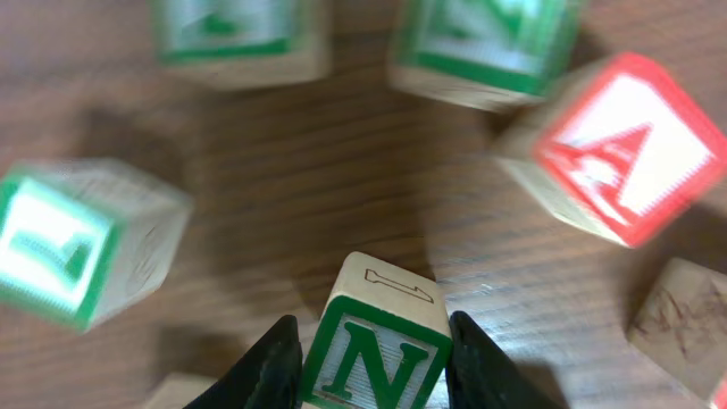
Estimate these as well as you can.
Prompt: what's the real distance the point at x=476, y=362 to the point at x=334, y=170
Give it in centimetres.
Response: 6.4 cm

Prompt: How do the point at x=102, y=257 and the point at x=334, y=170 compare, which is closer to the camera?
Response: The point at x=102, y=257

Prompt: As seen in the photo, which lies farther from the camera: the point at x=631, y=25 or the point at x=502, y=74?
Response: The point at x=631, y=25

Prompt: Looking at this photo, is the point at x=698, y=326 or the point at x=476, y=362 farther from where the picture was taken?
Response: The point at x=698, y=326

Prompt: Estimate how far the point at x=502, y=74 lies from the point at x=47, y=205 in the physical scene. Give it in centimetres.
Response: 10.4 cm

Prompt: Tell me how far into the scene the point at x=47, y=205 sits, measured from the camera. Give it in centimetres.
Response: 8.3 cm

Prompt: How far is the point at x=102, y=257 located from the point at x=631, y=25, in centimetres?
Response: 14.7 cm

